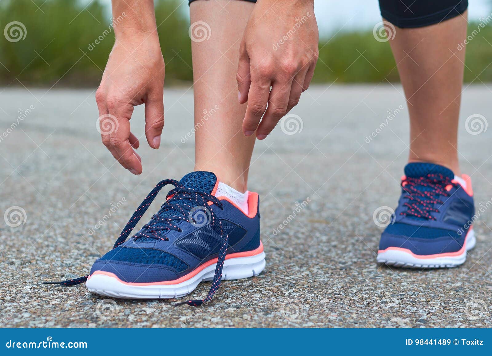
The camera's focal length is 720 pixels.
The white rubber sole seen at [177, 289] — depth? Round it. about 36 in
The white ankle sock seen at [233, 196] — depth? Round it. about 39 in
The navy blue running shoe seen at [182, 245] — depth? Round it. about 36 in
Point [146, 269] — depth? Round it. about 35 in
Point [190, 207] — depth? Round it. about 37 in
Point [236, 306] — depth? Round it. about 35 in
